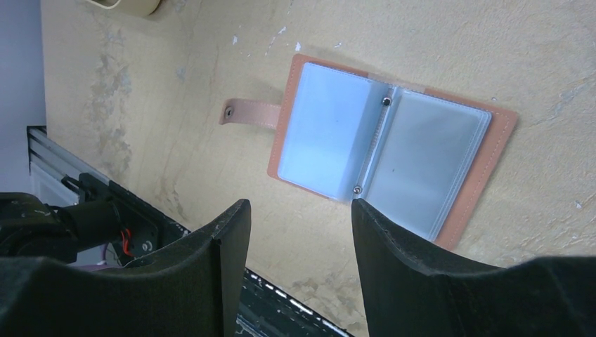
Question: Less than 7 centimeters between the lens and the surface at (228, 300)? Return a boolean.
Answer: False

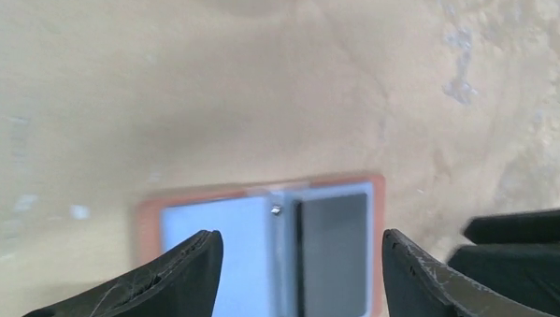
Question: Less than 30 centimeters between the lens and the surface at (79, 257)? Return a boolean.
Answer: True

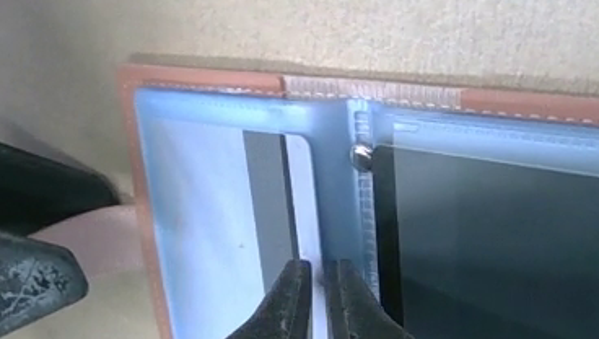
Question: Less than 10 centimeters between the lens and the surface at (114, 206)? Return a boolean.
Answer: False

